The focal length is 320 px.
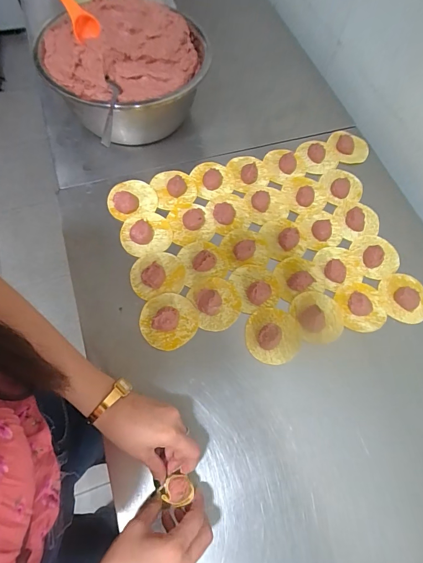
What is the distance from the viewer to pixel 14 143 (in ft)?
5.432

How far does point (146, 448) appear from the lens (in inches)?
14.42

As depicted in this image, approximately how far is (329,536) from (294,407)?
146mm

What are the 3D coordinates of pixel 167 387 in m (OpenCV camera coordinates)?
(-0.061, 0.147, 0.448)

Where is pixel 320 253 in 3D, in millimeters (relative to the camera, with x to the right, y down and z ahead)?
(183, -47, 543)

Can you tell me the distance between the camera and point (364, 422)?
17.48 inches

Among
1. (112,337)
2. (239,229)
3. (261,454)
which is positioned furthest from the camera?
(239,229)

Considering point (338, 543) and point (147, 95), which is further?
point (147, 95)

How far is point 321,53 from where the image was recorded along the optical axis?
108.1cm

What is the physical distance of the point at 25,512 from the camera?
26.4cm

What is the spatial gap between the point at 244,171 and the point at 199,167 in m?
0.085

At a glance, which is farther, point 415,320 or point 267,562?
point 415,320

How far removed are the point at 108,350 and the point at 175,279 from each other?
14.5 cm

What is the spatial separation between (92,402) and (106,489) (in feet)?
2.994

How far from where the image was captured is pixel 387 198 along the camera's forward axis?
2.155 feet

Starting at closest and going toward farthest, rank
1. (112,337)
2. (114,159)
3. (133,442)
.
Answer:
1. (133,442)
2. (112,337)
3. (114,159)

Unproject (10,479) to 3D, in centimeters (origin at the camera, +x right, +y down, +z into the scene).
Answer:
(-15.8, 15.6, 25.5)

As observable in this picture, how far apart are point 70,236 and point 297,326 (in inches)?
15.34

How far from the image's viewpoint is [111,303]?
487 millimetres

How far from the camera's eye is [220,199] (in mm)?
572

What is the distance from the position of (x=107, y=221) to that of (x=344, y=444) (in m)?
0.489

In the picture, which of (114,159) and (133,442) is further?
(114,159)

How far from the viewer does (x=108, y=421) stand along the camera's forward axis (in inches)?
14.02
